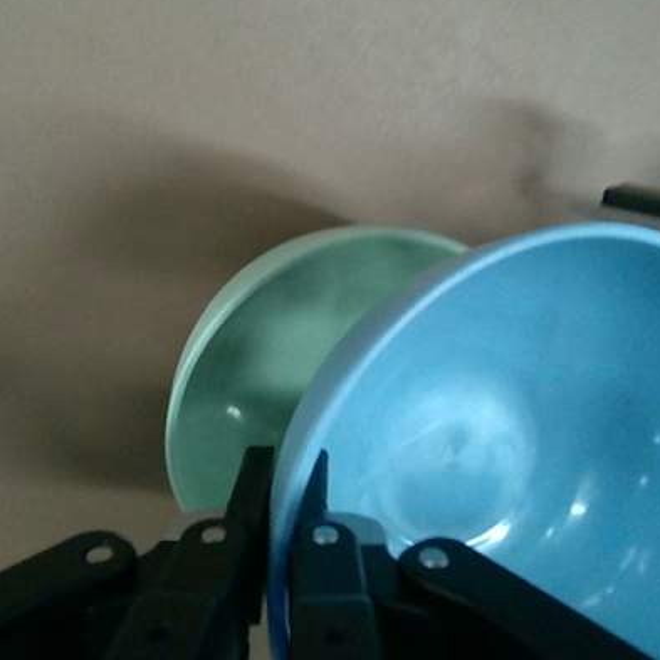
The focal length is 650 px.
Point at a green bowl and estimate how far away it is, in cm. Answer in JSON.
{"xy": [274, 323], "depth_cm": 23.8}
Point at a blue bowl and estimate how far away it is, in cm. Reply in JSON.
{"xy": [576, 403], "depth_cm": 19.4}
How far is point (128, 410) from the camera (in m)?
0.254
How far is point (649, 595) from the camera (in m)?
0.181
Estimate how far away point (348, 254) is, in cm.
22.6
